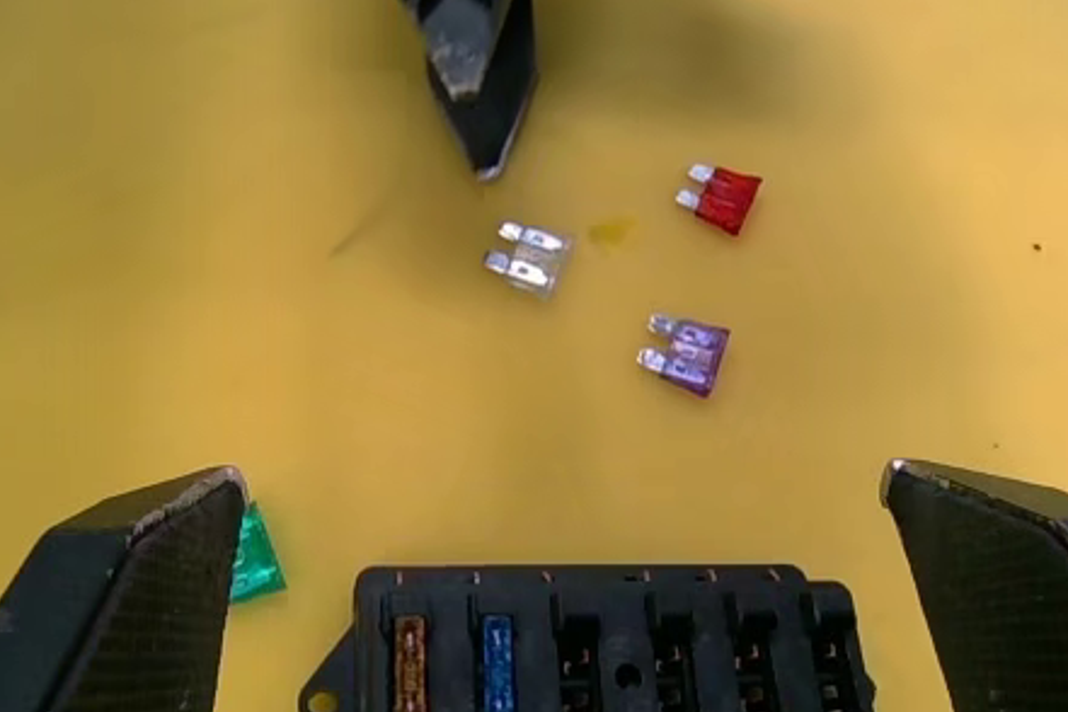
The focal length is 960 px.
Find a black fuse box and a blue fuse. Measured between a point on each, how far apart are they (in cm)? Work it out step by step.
Black fuse box: pixel (589, 703), depth ≈ 16.5 cm
Blue fuse: pixel (497, 667), depth ≈ 15.9 cm
Difference across the image ≈ 1.8 cm
Depth difference = 16.5 - 15.9 = 0.6 cm
Distance = sqrt(difference across the image^2 + depth difference^2) = sqrt(1.8^2 + 0.6^2) = 1.9 cm
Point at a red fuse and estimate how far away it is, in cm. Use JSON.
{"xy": [412, 710], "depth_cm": 15.4}
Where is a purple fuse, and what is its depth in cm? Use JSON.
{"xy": [691, 359], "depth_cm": 22.1}
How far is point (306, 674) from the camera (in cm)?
17.8
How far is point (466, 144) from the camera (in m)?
0.232
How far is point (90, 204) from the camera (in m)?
0.212
